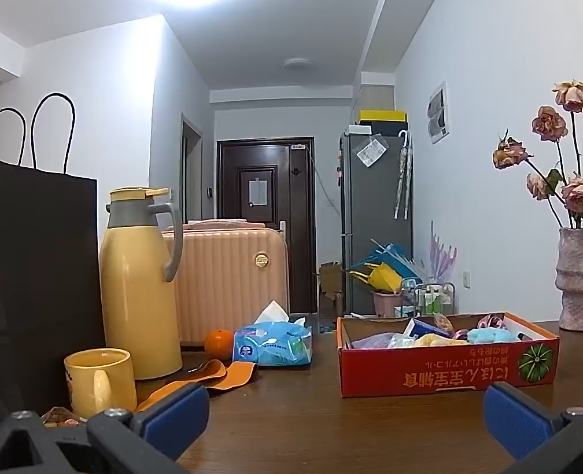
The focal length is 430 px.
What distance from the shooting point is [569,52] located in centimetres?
108.3

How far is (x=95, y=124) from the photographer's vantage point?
2957 millimetres

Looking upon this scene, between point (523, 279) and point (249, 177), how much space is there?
3981 mm

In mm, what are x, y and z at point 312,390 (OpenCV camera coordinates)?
(27, 217, 589)

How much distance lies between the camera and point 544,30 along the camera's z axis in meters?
1.216

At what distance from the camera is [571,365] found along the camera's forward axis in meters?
0.584

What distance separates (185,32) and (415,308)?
2861 mm

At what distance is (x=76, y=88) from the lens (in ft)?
9.741

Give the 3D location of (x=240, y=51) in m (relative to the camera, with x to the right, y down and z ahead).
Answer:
(-0.516, -1.743, 3.790)

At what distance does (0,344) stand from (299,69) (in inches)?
171.55

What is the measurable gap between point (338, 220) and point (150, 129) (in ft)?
8.873

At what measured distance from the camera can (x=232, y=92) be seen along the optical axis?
4877mm

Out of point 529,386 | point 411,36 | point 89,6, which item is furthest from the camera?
point 411,36

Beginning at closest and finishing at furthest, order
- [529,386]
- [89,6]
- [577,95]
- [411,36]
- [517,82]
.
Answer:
1. [529,386]
2. [577,95]
3. [517,82]
4. [89,6]
5. [411,36]

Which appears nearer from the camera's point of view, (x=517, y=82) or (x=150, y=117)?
(x=517, y=82)

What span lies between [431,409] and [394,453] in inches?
4.92

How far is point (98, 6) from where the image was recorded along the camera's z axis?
2.653 meters

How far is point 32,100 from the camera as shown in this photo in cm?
298.1

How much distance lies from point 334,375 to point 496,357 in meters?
0.254

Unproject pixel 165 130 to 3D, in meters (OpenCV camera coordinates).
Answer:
(-1.026, -0.865, 3.329)

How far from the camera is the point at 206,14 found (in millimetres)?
3029

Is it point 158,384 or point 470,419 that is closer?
point 470,419

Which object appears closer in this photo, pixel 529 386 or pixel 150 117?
pixel 529 386
